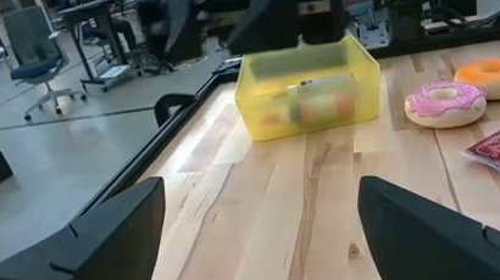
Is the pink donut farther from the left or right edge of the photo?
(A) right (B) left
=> (B) left
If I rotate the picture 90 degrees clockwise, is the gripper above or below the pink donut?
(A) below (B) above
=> (B) above
